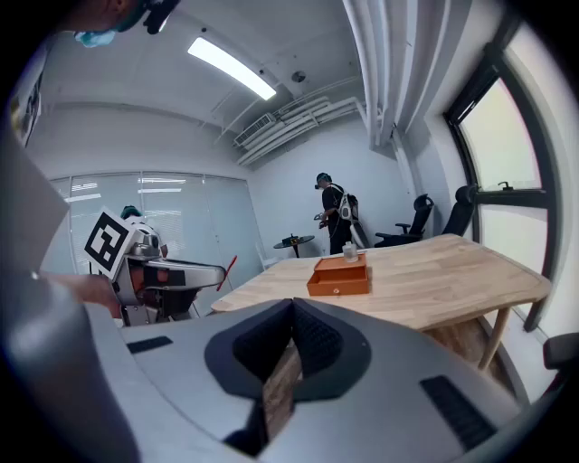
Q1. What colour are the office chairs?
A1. The office chairs are black.

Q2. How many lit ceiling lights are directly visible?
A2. There is one lit ceiling light directly visible.

Q3. Point (215, 161) and point (340, 195): which of them is farther from the lens?
A3. Point (215, 161)

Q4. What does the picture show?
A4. A fisheye view from a gripper shows a room with a wooden table, an open box on it, office chairs, a window and people wearing gear in the background.

Q5. Can you tell how far the box @ (338, 276) is from the camera?
A5. About 2.0 feet

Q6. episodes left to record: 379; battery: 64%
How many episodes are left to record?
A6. There are 379 episodes left to record.

